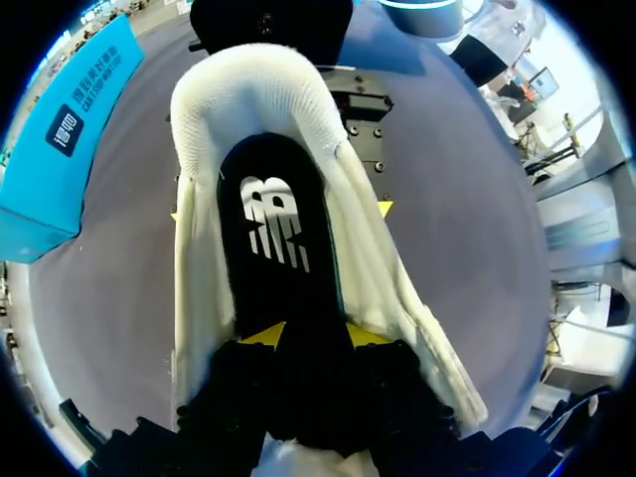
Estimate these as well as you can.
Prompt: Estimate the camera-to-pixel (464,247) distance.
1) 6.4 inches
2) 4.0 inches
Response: 1

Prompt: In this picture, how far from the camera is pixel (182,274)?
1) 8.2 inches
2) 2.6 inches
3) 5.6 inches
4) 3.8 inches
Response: 2

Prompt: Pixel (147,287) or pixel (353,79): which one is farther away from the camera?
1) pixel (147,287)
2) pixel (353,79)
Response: 1

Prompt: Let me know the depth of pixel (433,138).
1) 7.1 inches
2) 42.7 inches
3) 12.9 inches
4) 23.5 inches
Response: 1

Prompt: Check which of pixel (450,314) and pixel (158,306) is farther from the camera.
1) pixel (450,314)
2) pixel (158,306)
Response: 1

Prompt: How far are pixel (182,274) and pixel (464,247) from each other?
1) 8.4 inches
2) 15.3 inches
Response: 1

